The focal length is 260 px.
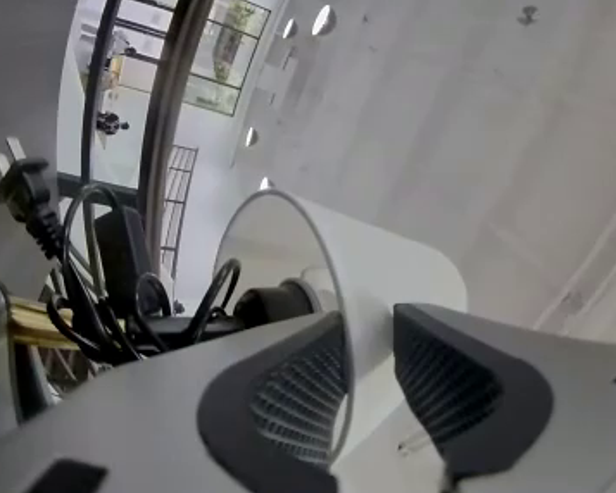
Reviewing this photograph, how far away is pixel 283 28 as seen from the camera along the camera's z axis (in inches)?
173.86

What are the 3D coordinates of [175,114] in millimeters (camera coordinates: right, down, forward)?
(-371, -330, 620)

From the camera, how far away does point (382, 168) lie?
362.9cm

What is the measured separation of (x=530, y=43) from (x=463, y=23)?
1.075 metres

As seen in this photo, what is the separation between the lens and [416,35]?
108.60 inches

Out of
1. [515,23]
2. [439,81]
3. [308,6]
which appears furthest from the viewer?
[308,6]

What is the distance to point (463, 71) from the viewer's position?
224.4 cm

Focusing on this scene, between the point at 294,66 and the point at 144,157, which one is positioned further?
the point at 294,66

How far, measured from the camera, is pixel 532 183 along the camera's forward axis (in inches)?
69.10

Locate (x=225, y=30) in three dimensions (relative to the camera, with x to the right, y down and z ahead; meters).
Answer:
(-1.942, -4.265, 4.165)

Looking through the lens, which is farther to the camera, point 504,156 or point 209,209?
point 209,209

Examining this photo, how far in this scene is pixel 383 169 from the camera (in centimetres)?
359.3

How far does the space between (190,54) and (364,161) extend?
375.1cm

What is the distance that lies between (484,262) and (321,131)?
3.927 metres

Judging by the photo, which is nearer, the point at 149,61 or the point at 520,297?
the point at 520,297

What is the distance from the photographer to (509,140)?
74.79 inches

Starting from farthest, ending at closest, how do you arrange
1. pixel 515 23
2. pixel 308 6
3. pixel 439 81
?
pixel 308 6 > pixel 439 81 > pixel 515 23

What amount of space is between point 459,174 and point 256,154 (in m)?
4.636

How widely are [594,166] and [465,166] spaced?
1.331m

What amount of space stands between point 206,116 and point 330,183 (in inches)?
121.74

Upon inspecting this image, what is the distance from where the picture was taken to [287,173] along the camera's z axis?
598.9cm

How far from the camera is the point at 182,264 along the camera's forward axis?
4.750 m

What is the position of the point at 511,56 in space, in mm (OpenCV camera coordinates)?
(2084, -1907, 1677)
